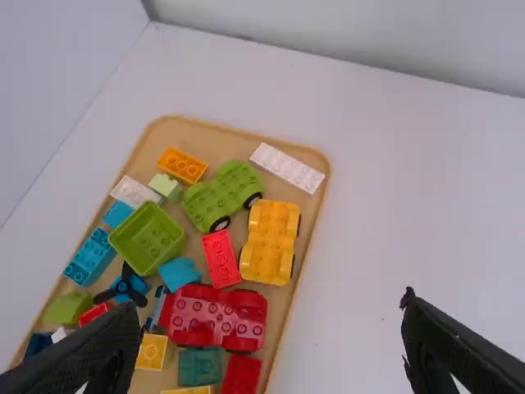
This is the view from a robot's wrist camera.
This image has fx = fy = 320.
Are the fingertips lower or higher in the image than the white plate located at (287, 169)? The fingertips are lower in the image.
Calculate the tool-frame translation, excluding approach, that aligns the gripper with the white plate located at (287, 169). To center the white plate located at (287, 169) on the tool axis, the gripper moves 0.9 in to the right and 2.8 in down.
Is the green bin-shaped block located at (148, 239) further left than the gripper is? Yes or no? yes
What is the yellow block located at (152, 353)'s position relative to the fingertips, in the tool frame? 4.6 in to the left, 8.1 in down and 5.8 in forward to reach the yellow block located at (152, 353).
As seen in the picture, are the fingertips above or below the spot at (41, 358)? In the picture, the fingertips are above the spot at (41, 358).
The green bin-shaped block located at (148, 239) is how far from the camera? Somewhere near 14.4 in.
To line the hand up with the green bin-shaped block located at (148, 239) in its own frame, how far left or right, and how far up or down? The in-plane displacement from the gripper axis to the green bin-shaped block located at (148, 239) amounts to 5.5 in to the left and 5.1 in down.
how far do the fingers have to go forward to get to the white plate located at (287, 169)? 12.3 in forward.
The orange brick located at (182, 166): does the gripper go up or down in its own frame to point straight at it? For pointing at the orange brick located at (182, 166), the required vertical shift in the gripper frame is down.
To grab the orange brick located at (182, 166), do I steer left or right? Left.
